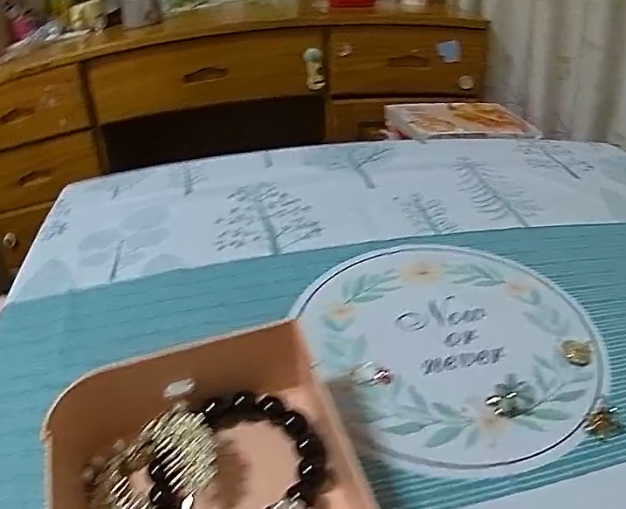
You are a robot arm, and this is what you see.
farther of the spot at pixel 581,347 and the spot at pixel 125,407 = The spot at pixel 581,347
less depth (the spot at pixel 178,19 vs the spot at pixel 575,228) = The spot at pixel 575,228
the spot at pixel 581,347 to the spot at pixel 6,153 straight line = 1193 millimeters
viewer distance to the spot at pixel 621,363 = 295 millimeters
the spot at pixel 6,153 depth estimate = 1071 millimeters
